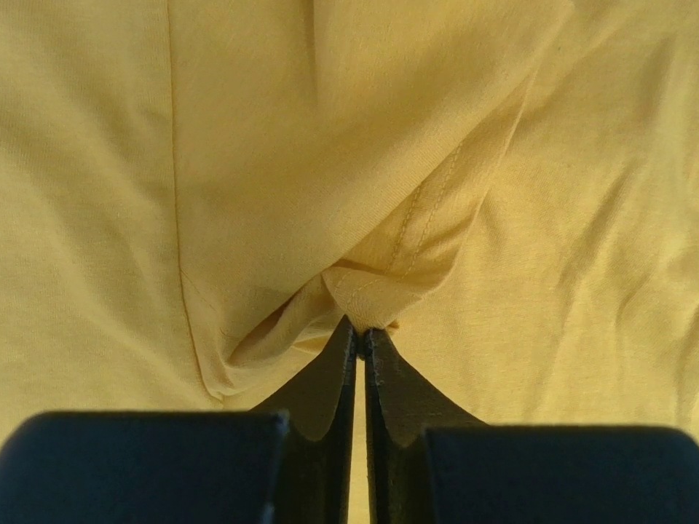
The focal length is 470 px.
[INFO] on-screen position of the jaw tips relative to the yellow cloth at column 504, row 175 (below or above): below
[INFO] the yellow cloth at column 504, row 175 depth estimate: 0.157 m
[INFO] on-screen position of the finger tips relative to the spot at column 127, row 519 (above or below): above
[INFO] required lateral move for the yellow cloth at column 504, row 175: right
